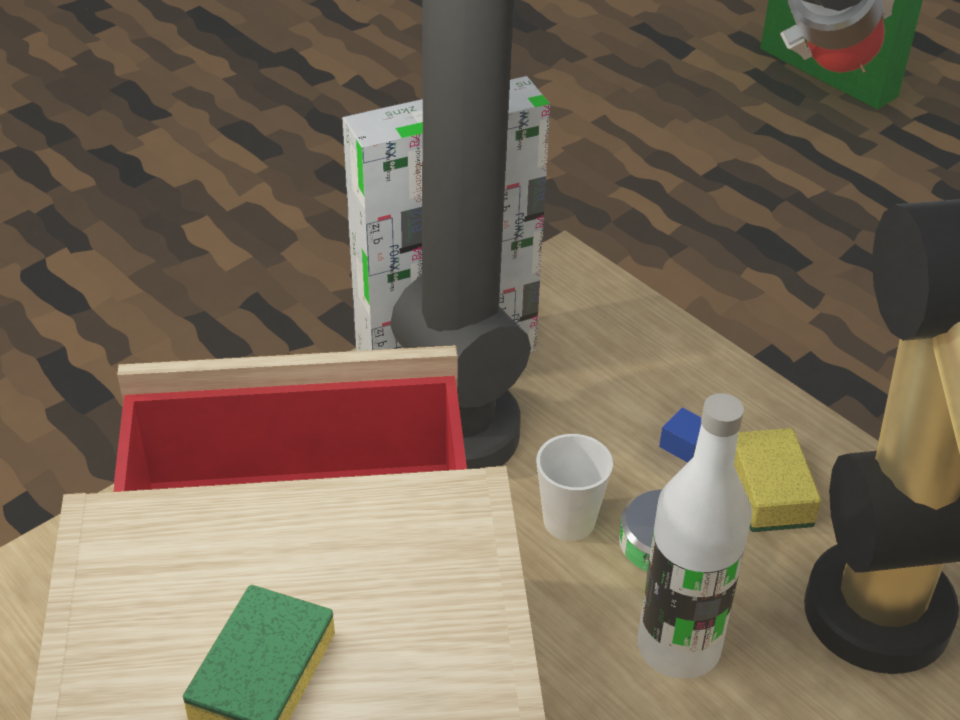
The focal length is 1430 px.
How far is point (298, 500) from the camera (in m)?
1.010
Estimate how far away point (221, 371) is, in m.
1.135
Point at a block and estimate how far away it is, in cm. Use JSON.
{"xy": [681, 434], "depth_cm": 143.4}
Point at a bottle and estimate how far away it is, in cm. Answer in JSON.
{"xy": [697, 551], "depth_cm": 113.9}
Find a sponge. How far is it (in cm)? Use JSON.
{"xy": [776, 480], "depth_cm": 137.7}
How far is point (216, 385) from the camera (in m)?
1.145
